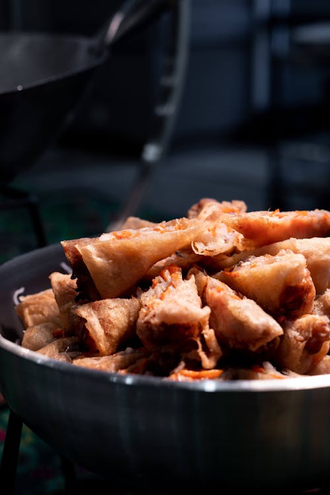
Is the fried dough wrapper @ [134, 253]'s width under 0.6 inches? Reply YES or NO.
NO
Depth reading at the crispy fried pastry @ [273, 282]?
29.0 inches
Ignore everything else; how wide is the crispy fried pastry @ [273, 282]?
1.6 inches
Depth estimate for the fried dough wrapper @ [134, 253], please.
30.7 inches
